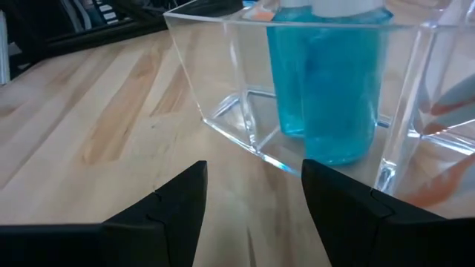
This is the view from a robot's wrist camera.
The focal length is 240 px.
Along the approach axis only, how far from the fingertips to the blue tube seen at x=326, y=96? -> 0.012 m
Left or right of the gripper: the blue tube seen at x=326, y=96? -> right
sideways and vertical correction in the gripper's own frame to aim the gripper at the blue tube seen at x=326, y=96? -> 0.030 m to the right, 0.033 m up
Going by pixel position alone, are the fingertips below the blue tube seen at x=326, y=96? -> yes
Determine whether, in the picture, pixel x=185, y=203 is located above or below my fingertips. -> below
